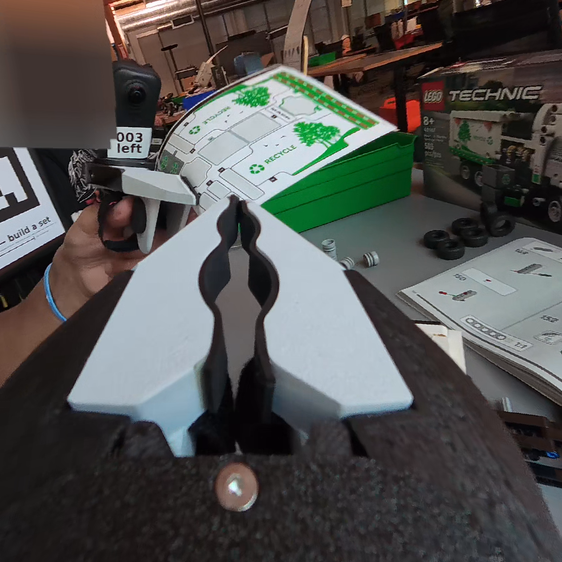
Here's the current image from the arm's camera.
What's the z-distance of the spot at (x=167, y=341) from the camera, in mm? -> Around 75 mm.
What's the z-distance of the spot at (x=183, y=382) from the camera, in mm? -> Around 69 mm.
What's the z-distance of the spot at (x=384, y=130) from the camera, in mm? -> Around 206 mm.
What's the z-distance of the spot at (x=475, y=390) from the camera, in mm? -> Around 73 mm.
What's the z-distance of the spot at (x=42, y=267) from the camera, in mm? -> Around 619 mm.
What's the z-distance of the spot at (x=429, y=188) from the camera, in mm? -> Around 606 mm.
